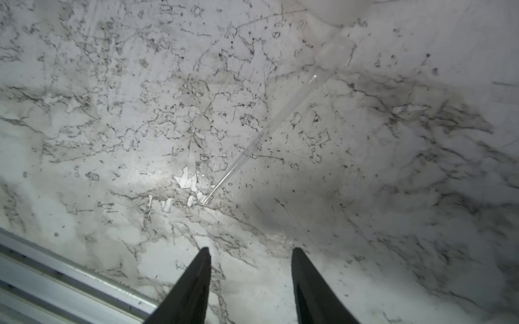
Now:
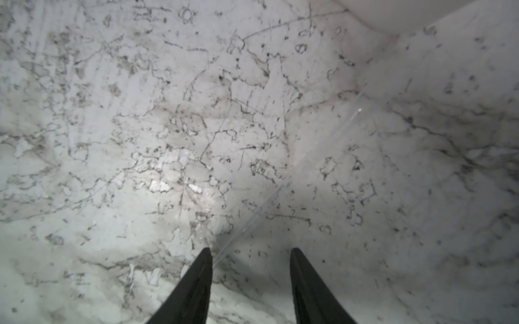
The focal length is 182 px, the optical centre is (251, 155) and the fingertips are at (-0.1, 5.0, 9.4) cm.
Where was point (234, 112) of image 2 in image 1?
[229, 79]
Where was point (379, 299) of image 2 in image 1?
[335, 221]
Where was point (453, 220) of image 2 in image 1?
[385, 158]
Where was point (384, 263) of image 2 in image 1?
[338, 192]
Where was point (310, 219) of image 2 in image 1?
[283, 159]
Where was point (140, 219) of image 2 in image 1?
[158, 160]
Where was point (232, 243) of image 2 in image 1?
[226, 177]
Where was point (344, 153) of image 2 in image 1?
[307, 109]
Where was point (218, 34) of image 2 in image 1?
[218, 24]
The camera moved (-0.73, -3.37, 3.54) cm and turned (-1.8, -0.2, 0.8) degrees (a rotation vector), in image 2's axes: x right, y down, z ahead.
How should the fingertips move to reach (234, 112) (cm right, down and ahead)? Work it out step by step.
In image 1: (229, 79)
Lens distortion: small, but non-square pixels can throw off triangulation
Estimated depth ≈ 9.2 cm
Right of the camera ≈ -0.9 cm
Down from the camera ≈ -2.0 cm
Offset = (right, down, depth) − fingertips = (-0.9, -2.0, 9.2) − (-0.1, 5.0, 9.4) = (-0.8, -7.0, -0.2) cm
Is that point where the fingertips would close? no
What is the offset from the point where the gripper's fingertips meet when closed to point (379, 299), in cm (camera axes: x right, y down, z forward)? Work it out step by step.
In image 1: (335, 221)
Lens distortion: small
With the camera's turn undone = (335, 221) rotated by (1.8, 0.2, -0.8) degrees = (336, 214)
Shift in y = 214 − 299 = -85 px
Pixels from centre = 214 − 155 = 59 px
Depth = (focal length × move down − pixels from centre × move ahead) ÷ shift = (182 × (-3.37) − 59 × 3.54) ÷ (-85) = (-613.34 − 208.86) ÷ (-85) = -822.2 ÷ (-85) = 9.7 cm
Right of the camera ≈ 6.8 cm
Down from the camera ≈ 7.2 cm
Offset = (right, down, depth) − fingertips = (6.8, 7.2, 9.7) − (-0.1, 5.0, 9.4) = (6.9, 2.2, 0.3) cm
Is that point where the fingertips would close? no
